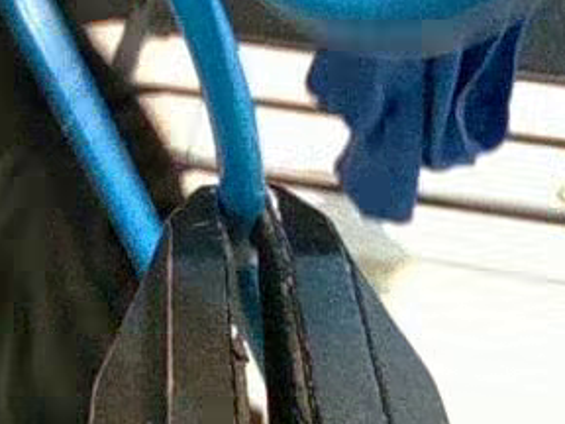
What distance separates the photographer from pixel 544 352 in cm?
95.5

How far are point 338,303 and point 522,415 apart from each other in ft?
2.90

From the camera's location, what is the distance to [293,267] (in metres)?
0.09

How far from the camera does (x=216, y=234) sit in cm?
9.0

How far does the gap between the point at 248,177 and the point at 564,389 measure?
0.91m

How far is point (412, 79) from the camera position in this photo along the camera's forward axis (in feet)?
2.44

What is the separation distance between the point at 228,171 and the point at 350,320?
0.03 m

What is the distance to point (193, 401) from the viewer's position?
0.07 m

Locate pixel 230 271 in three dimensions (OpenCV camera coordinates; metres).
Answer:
(-0.006, 0.006, 0.086)

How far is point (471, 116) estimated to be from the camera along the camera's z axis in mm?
798

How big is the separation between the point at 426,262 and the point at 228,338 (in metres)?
0.95

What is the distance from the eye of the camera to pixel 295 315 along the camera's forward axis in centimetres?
8.1

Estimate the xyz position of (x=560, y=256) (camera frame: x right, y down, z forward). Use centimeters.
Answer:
(33.1, 4.9, 103.1)

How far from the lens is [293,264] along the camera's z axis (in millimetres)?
87

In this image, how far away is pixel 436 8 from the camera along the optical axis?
6.6cm

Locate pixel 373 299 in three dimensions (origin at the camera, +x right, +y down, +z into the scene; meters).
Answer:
(0.009, 0.009, 0.085)
